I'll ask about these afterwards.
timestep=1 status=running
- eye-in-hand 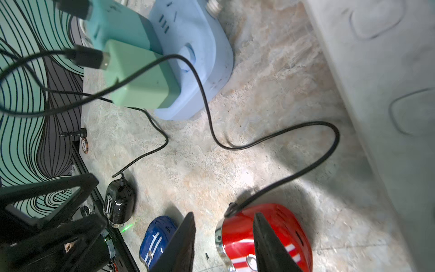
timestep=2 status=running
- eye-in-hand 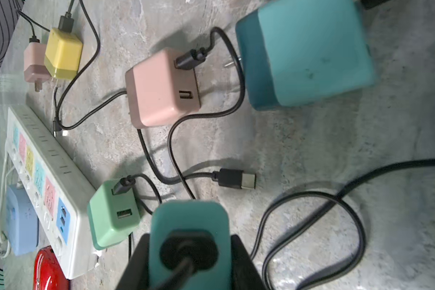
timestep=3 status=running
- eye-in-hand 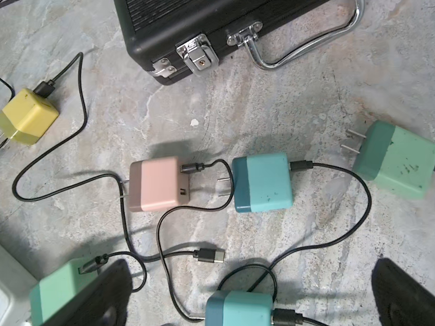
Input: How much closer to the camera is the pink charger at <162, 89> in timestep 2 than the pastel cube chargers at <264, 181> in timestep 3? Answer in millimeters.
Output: 35 mm
